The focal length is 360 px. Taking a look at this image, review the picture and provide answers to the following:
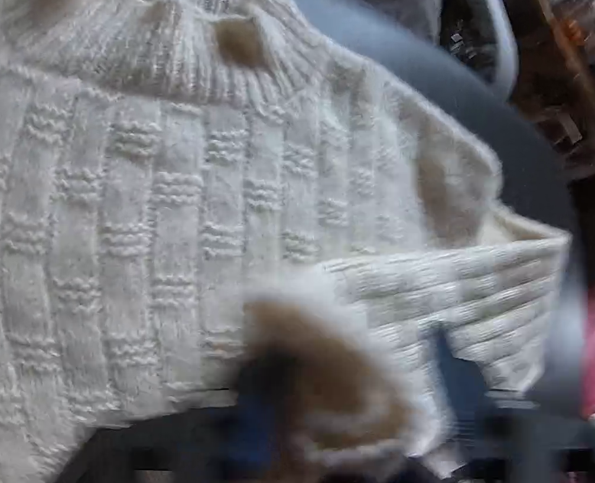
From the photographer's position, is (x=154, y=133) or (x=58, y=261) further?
(x=154, y=133)

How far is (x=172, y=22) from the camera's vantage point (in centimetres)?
12.7

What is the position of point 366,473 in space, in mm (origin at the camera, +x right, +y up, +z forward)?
(18, -72, 94)

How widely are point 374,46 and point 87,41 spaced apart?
20.2 centimetres

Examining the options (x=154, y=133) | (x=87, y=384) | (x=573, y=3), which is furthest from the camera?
(x=573, y=3)

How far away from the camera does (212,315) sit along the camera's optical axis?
0.419 feet

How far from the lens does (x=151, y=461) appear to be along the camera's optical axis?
0.072 m

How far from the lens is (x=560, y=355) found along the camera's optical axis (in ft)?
1.164

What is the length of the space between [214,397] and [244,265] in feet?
0.168

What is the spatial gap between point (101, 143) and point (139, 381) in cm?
8.2

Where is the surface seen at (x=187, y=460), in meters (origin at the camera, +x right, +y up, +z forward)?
(-0.027, -0.050, 0.070)

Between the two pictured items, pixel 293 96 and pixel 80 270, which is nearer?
pixel 80 270

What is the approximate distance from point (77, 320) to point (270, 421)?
7.0cm

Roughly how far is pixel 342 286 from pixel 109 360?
0.102 metres

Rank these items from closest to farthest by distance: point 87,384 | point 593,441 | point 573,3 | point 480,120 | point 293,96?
point 593,441, point 87,384, point 293,96, point 480,120, point 573,3

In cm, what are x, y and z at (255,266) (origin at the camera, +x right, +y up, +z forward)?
(-1.6, -1.0, 14.0)

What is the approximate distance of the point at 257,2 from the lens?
153 millimetres

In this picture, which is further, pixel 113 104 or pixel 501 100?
pixel 501 100

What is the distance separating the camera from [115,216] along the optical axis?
113 millimetres

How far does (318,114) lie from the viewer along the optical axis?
16.8cm

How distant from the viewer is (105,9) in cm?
11.1

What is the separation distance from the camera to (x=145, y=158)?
0.397 feet

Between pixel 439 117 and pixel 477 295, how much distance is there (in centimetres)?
12.1
